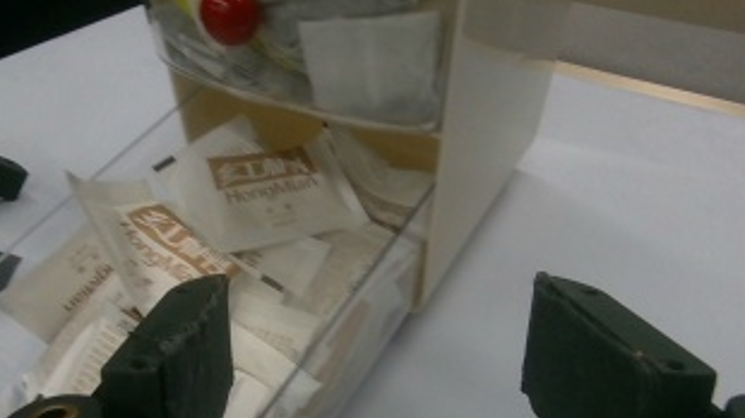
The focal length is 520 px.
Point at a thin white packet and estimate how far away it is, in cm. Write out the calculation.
Pixel: (263, 198)
Edge pixels: (178, 198), (338, 163)
Span in pixels = sqrt((338 - 178)**2 + (198 - 163)**2) = 164 px
True span ~ 6.8 cm
Distance from the camera = focal length * true span / span in pixels = 520 * 6.8 / 164 = 21.6 cm
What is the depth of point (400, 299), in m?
0.20
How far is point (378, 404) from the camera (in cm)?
21.2
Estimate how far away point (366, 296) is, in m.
0.17
